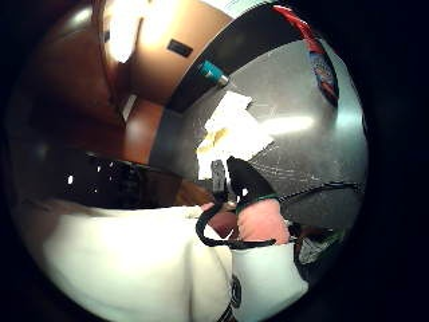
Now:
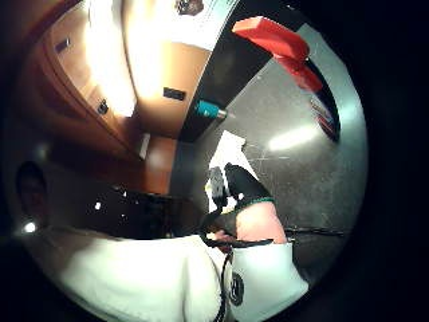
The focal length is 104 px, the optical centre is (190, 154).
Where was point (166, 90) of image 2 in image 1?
[173, 42]
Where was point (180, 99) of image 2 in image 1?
[184, 56]
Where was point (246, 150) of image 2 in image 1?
[251, 110]
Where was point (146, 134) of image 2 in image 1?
[133, 95]
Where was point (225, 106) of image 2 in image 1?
[229, 74]
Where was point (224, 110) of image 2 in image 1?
[227, 77]
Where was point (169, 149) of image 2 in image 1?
[154, 115]
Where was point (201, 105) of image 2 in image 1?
[207, 65]
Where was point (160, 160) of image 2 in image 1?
[143, 126]
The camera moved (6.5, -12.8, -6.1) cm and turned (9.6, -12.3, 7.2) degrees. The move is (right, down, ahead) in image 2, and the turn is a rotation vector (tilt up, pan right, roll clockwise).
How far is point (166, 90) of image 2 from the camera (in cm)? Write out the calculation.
Same point in image 1: (173, 42)
Lens distortion: too large to triangulate
Depth ≈ 51.7 cm
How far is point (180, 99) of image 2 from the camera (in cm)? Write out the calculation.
Same point in image 1: (184, 56)
Lens distortion: too large to triangulate
Depth ≈ 58.5 cm
